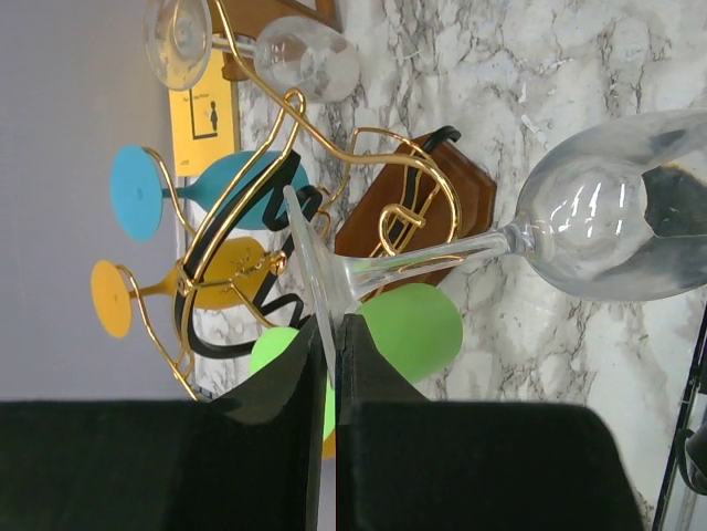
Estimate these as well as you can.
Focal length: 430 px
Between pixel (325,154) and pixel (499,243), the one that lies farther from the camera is pixel (325,154).
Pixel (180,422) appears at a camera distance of 1.3 inches.
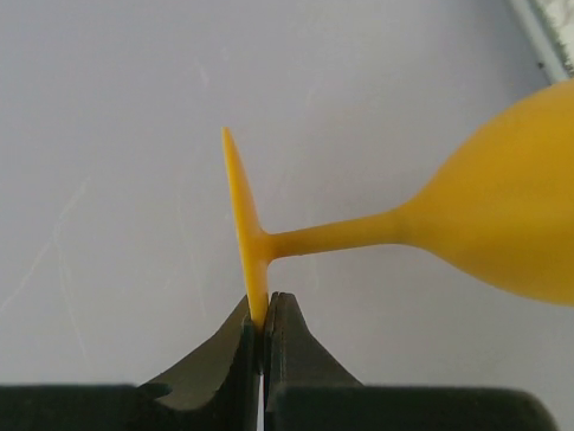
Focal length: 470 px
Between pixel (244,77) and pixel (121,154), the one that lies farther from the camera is pixel (244,77).
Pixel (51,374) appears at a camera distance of 8.1 inches.
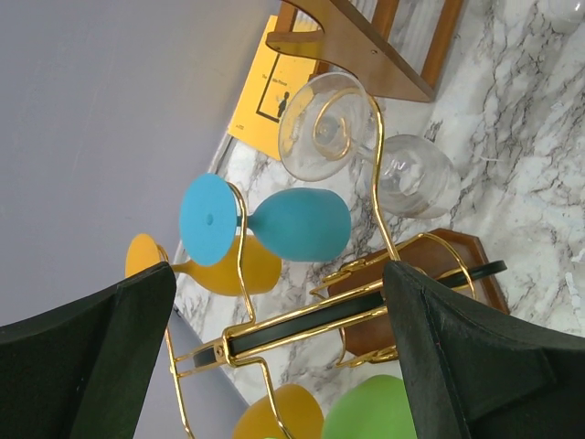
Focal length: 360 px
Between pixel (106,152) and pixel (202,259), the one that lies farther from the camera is pixel (106,152).
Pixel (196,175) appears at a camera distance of 27.9 inches.
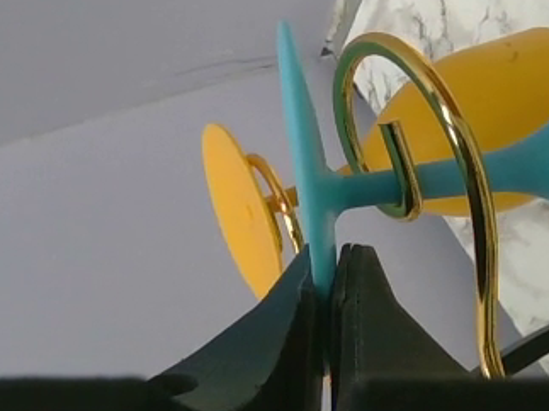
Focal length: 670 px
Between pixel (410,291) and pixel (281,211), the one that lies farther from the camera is pixel (410,291).
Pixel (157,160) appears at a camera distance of 24.4 inches.
